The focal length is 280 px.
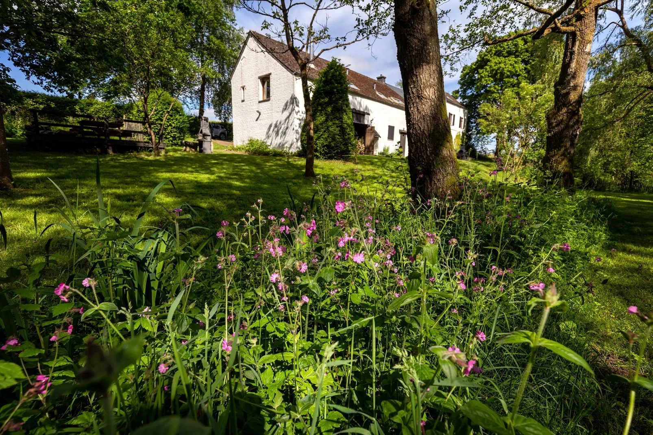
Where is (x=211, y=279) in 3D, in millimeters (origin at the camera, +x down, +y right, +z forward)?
(445, -819, 2008)

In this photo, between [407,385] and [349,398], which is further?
[349,398]

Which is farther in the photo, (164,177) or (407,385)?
(164,177)

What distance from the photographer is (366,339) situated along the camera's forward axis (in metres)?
1.62

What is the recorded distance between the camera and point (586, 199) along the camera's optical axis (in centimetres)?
538

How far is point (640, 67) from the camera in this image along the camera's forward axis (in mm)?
7602

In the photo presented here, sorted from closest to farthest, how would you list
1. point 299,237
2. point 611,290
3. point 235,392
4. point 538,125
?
point 235,392 < point 299,237 < point 611,290 < point 538,125

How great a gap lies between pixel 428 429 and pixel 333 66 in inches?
618

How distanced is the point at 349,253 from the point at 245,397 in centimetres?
92

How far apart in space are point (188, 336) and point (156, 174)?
24.8ft

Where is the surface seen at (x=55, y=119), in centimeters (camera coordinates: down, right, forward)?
(-427, -1180, 1224)

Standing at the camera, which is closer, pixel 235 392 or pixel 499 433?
pixel 499 433

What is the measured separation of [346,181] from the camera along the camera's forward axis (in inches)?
124

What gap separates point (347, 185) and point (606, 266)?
365 cm

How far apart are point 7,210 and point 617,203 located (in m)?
14.7

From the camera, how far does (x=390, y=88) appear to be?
30.5 metres

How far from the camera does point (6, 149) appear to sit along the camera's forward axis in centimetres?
517

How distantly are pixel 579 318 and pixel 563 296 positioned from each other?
0.66 feet

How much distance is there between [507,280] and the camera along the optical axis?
2.35 meters

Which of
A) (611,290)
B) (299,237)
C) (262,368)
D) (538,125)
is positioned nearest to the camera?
(262,368)

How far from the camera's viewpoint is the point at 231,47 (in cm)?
2688

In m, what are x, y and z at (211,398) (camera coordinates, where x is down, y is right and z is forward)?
(0.67, -0.42, 1.04)

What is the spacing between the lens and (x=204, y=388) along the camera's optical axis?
1170mm
